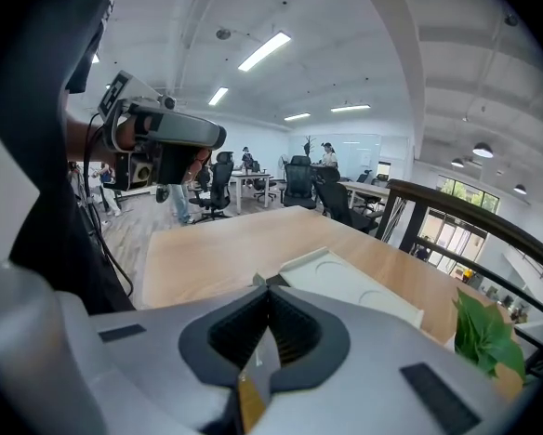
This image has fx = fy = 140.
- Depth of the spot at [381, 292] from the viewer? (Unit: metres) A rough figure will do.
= 0.2
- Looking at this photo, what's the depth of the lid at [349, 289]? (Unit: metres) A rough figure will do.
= 0.2
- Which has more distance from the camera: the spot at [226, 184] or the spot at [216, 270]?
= spot at [226, 184]
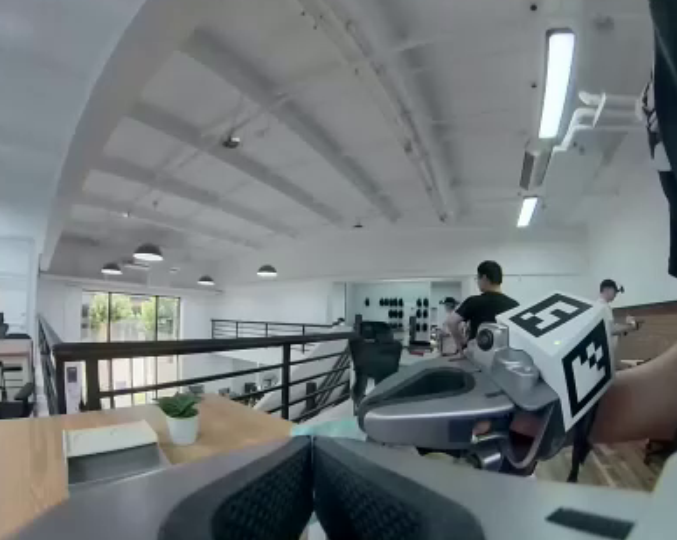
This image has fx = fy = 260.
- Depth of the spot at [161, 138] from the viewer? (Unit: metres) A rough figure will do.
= 3.4
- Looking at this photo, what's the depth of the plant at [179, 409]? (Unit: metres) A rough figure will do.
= 0.7
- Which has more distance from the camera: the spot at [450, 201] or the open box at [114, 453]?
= spot at [450, 201]
